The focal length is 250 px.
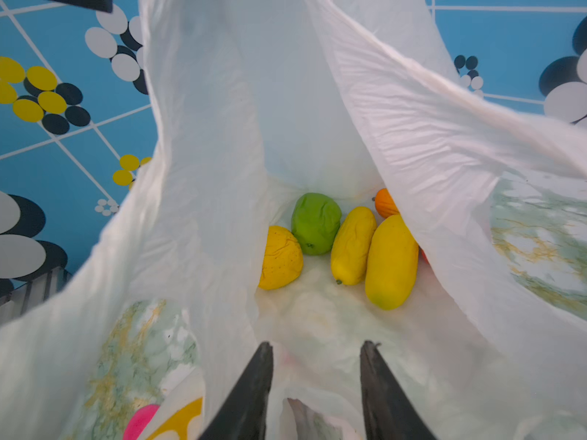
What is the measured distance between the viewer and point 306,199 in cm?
32.1

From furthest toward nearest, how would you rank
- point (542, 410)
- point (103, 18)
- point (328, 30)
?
point (103, 18) > point (542, 410) > point (328, 30)

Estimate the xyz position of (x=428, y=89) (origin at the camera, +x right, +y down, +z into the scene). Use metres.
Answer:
(0.050, -0.046, 0.086)

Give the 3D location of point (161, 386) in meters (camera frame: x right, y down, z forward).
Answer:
(-0.142, 0.170, 0.287)

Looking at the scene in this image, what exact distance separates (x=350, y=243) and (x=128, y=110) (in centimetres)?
41.8

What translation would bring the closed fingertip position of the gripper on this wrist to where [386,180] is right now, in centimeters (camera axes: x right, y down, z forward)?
(3.9, -6.6, 2.1)

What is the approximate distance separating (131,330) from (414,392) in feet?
1.136

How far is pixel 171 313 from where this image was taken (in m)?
0.348

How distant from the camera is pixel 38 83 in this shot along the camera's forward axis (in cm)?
36.4

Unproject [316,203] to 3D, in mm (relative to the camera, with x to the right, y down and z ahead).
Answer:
(33, -20, 316)

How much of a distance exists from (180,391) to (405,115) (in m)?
0.240

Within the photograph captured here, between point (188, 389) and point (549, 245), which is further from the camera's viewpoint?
point (549, 245)

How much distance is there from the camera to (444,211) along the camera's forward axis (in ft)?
0.358

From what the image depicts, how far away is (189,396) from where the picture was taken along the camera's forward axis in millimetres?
197

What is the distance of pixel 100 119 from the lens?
416 millimetres

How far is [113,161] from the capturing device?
449mm

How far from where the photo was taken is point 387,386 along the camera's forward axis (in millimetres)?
68

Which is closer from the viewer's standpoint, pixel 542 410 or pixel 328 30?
pixel 328 30

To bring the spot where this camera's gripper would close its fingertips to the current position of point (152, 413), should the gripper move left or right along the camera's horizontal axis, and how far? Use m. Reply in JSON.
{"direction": "left", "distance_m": 0.126}

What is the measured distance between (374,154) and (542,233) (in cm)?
32.2

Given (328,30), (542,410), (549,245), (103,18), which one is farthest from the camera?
(103,18)

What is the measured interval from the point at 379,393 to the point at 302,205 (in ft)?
0.853

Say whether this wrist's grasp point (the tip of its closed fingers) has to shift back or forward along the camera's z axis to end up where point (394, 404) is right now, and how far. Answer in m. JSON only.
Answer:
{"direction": "back", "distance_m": 0.033}

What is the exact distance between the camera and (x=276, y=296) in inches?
12.77

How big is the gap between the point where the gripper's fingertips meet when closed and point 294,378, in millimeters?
186

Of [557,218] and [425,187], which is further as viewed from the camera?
[557,218]

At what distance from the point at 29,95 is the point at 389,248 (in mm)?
513
